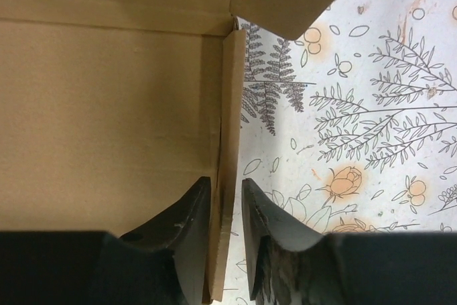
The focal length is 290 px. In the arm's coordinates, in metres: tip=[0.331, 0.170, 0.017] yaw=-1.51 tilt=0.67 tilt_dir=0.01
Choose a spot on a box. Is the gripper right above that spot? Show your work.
Box: pixel (91, 70)
Where the gripper would land: (225, 182)
Offset right in the picture ≈ -0.067 m
Offset up in the picture ≈ 0.058 m
Picture right, in the arm's axes = (cos(yaw), sin(yaw)) = (cos(-1.51), sin(-1.51)) = (0.061, -0.998)
Picture up, in the arm's axes = (-sin(yaw), cos(yaw)) = (0.998, 0.061)
Move = offset right × picture right + offset up × picture up = -0.067 × (0.061, -0.998) + 0.058 × (0.998, 0.061) = (0.054, 0.070) m
Goal = tip + move = (0.331, 0.170) + (0.054, 0.070) = (0.385, 0.240) m
Length of the move = √(0.054² + 0.070²) = 0.088 m
Lined up (within 0.02 m)? 0.088 ≥ 0.02, so no
